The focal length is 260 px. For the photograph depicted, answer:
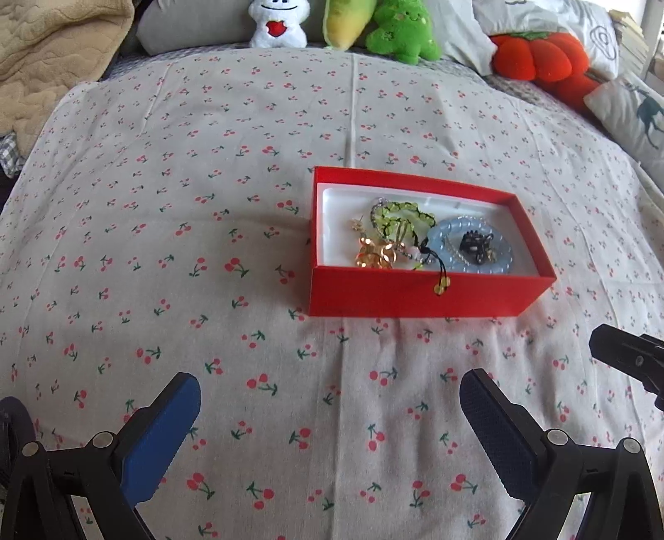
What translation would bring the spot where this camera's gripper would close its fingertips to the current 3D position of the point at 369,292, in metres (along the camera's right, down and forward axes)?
(0.023, -0.027, 0.056)

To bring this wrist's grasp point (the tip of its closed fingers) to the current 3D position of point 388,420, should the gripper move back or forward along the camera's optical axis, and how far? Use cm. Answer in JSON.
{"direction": "forward", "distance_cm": 4.4}

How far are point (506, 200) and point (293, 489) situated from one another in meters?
0.276

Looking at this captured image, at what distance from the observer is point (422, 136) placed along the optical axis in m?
0.349

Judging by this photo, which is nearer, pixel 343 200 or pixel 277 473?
pixel 277 473

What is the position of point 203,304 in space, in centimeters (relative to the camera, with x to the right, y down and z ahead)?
(-9.0, 1.8, 20.0)

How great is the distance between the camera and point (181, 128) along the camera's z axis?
0.325 m

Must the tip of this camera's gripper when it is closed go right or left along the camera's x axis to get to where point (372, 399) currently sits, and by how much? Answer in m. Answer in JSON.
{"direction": "right", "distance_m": 0.025}

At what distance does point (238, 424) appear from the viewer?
16.2cm

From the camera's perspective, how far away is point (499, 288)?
0.188 metres

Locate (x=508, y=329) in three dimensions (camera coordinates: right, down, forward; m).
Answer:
(0.143, 0.041, 0.217)

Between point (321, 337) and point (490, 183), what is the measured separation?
26.1cm

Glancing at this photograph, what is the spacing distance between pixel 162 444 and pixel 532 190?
434 mm

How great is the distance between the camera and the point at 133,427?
67mm

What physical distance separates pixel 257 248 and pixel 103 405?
16.7cm

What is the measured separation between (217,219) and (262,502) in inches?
8.50

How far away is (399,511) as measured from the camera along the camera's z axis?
0.137m

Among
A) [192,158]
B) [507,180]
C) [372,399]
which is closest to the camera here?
[372,399]

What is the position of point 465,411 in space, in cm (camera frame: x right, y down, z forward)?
(5.0, 5.0, 9.9)

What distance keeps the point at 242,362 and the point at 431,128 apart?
358 millimetres

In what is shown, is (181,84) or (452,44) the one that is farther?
(452,44)

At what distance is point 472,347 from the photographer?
0.206 metres

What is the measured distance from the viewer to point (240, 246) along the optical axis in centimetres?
22.9

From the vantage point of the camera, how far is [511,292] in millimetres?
194

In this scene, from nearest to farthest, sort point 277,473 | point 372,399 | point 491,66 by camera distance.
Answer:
point 277,473 < point 372,399 < point 491,66

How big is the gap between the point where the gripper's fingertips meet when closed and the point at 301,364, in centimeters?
6.3
